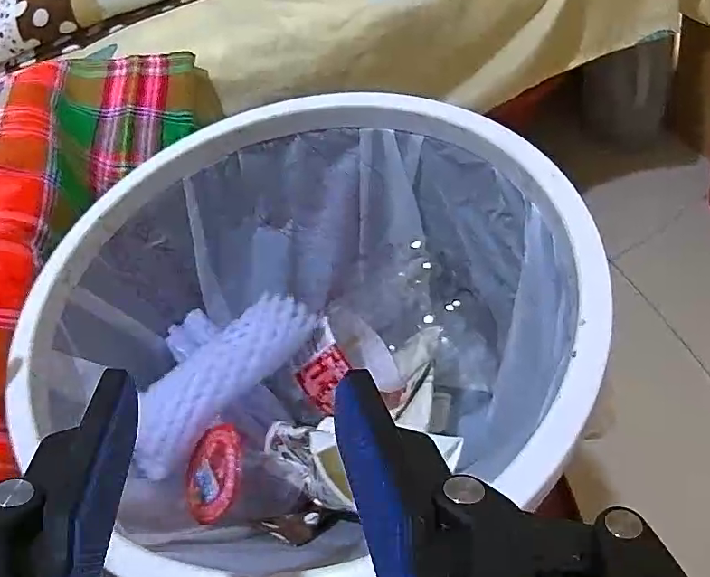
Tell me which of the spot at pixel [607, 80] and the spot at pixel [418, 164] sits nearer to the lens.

the spot at pixel [418, 164]

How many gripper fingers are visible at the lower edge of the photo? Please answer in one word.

Two

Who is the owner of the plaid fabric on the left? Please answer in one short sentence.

The photo does not show who owns the plaid fabric.

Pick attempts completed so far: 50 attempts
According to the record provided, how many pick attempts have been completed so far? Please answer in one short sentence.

A total of 50 pick attempts have been completed.

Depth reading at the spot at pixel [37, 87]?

41.1 cm

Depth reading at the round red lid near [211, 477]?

22.8 cm

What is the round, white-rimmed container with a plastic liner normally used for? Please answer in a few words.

Collecting rubbish

